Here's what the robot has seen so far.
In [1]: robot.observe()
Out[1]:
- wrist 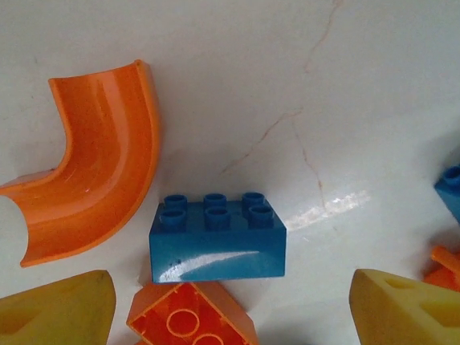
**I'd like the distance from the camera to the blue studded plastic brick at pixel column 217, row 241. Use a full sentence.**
Along the camera's viewing axis, the blue studded plastic brick at pixel column 217, row 241 is 10.9 cm out.

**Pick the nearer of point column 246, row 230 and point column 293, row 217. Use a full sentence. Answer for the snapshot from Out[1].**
Between point column 246, row 230 and point column 293, row 217, the one more in the foreground is point column 246, row 230.

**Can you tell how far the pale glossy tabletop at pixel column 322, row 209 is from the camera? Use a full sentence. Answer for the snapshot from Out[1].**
The pale glossy tabletop at pixel column 322, row 209 has a depth from the camera of 14.5 cm.

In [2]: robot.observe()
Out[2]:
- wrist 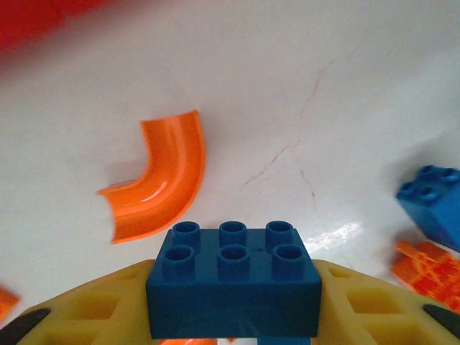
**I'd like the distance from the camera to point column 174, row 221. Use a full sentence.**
Point column 174, row 221 sits 16.0 cm from the camera.

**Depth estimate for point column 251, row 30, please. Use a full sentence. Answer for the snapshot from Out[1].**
The distance from the camera to point column 251, row 30 is 12.3 cm.

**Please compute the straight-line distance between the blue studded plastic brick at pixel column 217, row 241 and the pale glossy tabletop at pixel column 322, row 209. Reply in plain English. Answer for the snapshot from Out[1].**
Straight-line distance, the blue studded plastic brick at pixel column 217, row 241 to the pale glossy tabletop at pixel column 322, row 209: 6.0 cm.

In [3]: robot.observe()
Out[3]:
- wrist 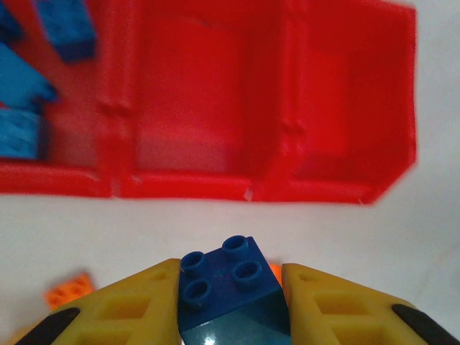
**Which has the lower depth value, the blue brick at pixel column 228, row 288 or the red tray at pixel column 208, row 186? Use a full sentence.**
Looking at the blue brick at pixel column 228, row 288 and the red tray at pixel column 208, row 186, what sits nearer the lens is the blue brick.

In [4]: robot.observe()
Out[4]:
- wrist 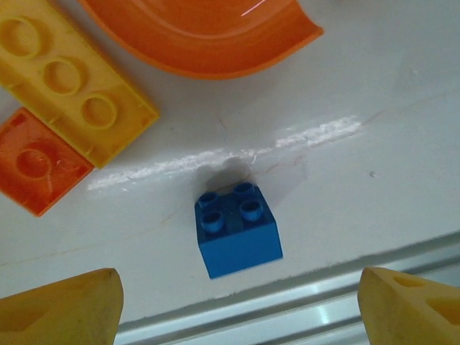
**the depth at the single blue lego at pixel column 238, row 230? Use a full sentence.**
Seen from the camera, the single blue lego at pixel column 238, row 230 lies at a depth of 12.0 cm.

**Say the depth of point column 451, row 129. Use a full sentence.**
Measured from the camera, point column 451, row 129 is 15.2 cm away.

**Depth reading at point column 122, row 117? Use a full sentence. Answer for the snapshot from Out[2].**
Point column 122, row 117 is at a depth of 16.8 cm.

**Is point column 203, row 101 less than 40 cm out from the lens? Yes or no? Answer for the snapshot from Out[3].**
yes

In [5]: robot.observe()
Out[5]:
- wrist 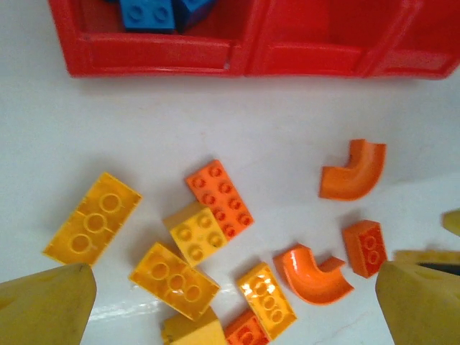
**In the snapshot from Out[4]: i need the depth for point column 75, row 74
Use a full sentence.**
Seen from the camera, point column 75, row 74 lies at a depth of 10.6 cm.

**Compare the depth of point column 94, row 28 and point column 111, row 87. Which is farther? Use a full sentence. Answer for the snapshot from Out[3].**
When point column 94, row 28 and point column 111, row 87 are compared by camera distance, the farther is point column 94, row 28.

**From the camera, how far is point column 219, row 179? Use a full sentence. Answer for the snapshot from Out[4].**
The distance from the camera to point column 219, row 179 is 14.4 cm.

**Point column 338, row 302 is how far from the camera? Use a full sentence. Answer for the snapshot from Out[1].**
Point column 338, row 302 is at a depth of 15.8 cm.

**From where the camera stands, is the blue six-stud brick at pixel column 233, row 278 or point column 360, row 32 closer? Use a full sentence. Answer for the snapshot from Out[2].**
Of the two, the blue six-stud brick at pixel column 233, row 278 and point column 360, row 32, the one nearest the camera is the blue six-stud brick at pixel column 233, row 278.

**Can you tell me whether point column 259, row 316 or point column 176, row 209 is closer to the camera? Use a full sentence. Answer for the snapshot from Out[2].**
Looking at point column 259, row 316 and point column 176, row 209, the camera sits closer to point column 259, row 316.

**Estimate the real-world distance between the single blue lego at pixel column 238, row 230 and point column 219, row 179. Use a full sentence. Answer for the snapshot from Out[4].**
As the crow flies, the single blue lego at pixel column 238, row 230 to point column 219, row 179 is 3.1 cm.

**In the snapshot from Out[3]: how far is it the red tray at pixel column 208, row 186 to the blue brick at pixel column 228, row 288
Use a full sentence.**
The Euclidean distance from the red tray at pixel column 208, row 186 to the blue brick at pixel column 228, row 288 measures 14.2 cm.

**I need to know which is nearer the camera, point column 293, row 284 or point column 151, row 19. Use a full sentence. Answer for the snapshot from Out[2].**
Of point column 293, row 284 and point column 151, row 19, nearest the camera position is point column 293, row 284.

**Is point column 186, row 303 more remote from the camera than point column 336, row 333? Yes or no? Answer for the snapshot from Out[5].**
no

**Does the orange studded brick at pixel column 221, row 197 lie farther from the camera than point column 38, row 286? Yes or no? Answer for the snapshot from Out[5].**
yes

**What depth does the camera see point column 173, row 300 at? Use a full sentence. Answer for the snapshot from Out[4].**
Point column 173, row 300 is at a depth of 17.1 cm.

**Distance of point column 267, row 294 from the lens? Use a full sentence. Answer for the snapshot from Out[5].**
As far as I can tell, point column 267, row 294 is 24.9 cm from the camera.

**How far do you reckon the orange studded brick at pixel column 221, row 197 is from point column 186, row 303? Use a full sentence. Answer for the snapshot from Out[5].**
Between the orange studded brick at pixel column 221, row 197 and point column 186, row 303, the distance is 8.4 cm.

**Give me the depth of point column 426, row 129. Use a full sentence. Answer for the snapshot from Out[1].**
From where the picture was taken, point column 426, row 129 is about 14.1 cm away.

